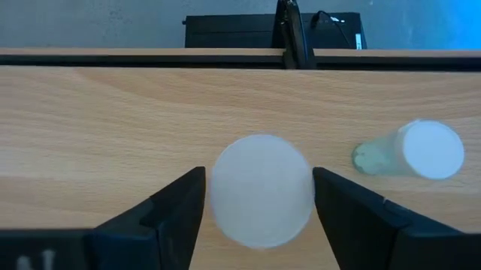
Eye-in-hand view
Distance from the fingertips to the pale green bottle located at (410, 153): 6.6 centimetres.
